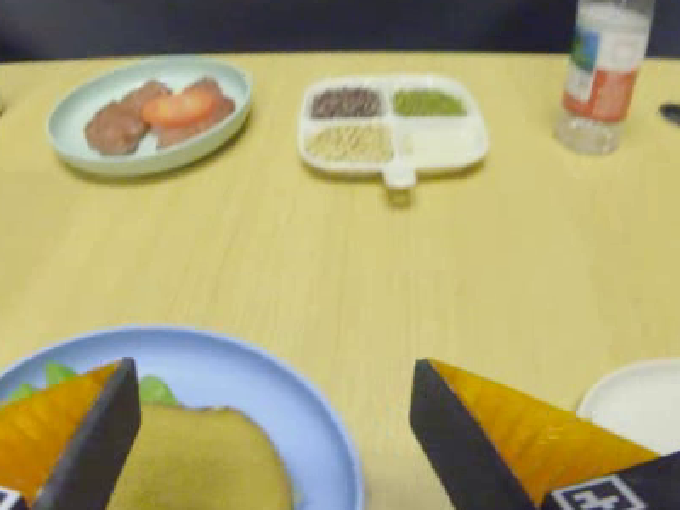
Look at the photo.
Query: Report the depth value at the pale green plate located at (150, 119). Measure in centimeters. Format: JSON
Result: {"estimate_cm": 46.7}
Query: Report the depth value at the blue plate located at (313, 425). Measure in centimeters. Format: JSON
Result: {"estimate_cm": 24.7}
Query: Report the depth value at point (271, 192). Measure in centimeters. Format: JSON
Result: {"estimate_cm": 42.1}
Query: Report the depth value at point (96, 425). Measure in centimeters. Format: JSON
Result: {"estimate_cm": 11.5}
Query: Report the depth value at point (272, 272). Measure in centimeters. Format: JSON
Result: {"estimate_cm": 35.5}
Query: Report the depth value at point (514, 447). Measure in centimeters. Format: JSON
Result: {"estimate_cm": 10.7}
